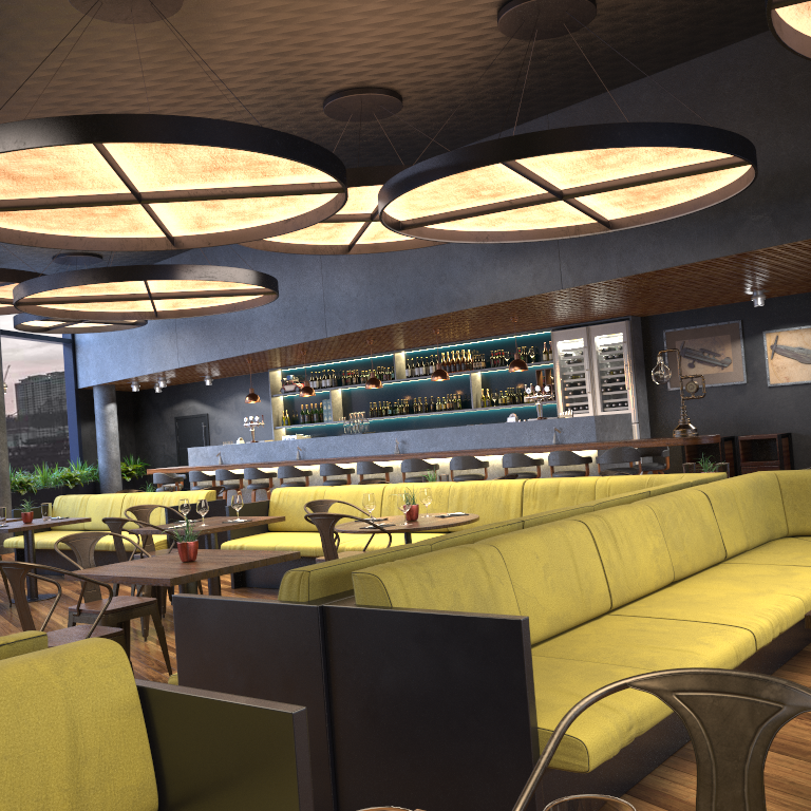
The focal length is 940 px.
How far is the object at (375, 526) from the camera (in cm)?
625.2
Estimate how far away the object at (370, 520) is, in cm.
672.4
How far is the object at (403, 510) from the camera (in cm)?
625.6
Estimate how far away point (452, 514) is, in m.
6.604
